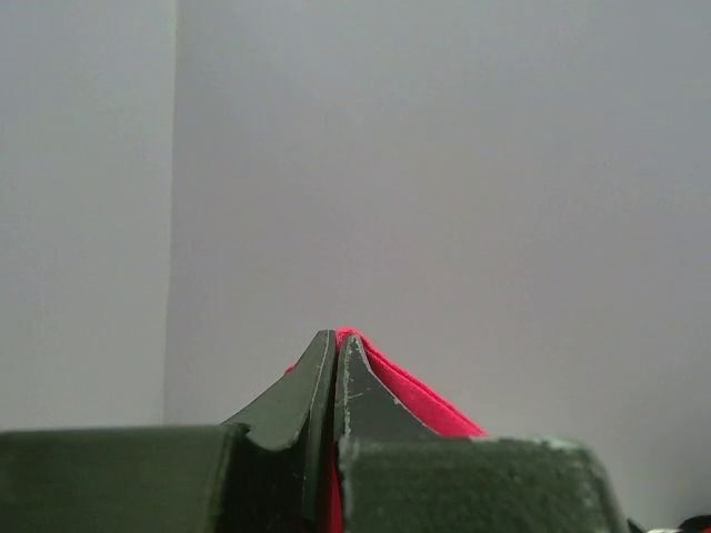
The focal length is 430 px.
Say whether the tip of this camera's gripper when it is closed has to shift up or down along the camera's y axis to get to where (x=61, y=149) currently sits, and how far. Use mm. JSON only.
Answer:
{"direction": "up", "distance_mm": 141}

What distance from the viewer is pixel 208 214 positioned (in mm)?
647

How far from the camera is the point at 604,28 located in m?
0.531

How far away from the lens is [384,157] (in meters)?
0.599

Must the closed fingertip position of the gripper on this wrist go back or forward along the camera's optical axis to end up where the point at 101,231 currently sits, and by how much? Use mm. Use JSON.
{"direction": "forward", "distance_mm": 348}

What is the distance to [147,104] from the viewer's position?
1.769 ft

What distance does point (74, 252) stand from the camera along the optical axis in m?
0.457

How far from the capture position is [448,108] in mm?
572

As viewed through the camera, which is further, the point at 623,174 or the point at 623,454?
the point at 623,454

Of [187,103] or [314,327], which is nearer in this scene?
[187,103]

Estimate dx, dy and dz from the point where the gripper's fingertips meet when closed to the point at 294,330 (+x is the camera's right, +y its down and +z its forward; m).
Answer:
(-0.101, 0.073, 0.552)

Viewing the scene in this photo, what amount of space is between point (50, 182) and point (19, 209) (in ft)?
0.141

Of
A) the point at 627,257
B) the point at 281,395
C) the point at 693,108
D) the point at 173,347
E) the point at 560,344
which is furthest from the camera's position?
the point at 173,347

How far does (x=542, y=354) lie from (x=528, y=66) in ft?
1.385

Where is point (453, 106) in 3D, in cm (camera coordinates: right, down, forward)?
(12.1, -21.7, 57.1)

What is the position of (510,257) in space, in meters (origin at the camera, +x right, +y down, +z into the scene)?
(0.216, -0.019, 0.632)

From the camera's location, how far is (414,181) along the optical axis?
60.7 cm

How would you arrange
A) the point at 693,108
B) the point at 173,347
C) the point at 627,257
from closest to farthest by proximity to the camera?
1. the point at 693,108
2. the point at 627,257
3. the point at 173,347

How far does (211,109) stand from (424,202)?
1.064 feet

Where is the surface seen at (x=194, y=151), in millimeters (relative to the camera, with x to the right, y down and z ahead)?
(-240, -170, 617)

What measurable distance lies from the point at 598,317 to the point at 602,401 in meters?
0.155

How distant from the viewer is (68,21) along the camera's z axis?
0.398 metres

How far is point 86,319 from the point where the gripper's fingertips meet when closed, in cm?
47.2

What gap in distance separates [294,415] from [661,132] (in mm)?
663

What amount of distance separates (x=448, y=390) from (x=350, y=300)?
8.84 inches

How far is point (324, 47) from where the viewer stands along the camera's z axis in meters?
0.560

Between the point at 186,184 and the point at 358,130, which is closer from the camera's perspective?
the point at 358,130
